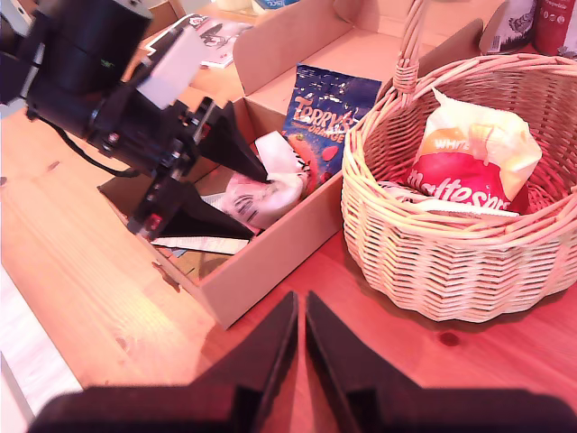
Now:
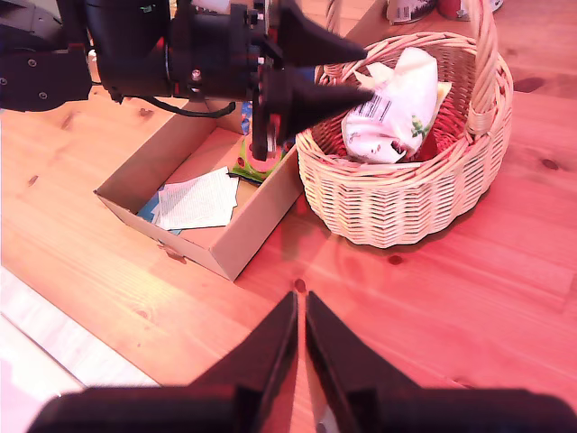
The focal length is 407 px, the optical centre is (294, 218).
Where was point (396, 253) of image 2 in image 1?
[451, 329]
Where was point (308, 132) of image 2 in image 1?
[360, 151]
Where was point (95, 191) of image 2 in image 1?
[98, 188]
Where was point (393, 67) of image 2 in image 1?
[480, 93]
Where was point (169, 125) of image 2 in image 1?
hidden
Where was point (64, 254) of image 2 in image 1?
[59, 252]
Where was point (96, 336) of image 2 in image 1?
[63, 359]
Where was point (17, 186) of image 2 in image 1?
[36, 169]
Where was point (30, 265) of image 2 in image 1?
[21, 258]
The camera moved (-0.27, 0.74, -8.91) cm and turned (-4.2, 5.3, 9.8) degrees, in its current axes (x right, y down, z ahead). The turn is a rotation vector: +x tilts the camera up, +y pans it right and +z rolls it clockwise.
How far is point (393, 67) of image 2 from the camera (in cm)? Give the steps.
Same point in image 1: (480, 93)
Lens distortion: small
Without the rotation = (480, 93) rotated by (4.2, -5.3, -9.8) degrees = (415, 38)
Disparity in y = 38 - 67 = -29 px
Pixels from centre = 38 - 218 = -180 px
Depth = (focal length * move down - pixels from centre * move ahead) / disparity = (407 * 0.74 - (-180) * (-8.91)) / (-29) = (301.18 - 1603.8) / (-29) = -1302.62 / (-29) = 44.9 cm
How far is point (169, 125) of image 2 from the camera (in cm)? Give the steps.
Same point in image 1: hidden, so can't triangulate
Depth by eye ~ 53.0 cm
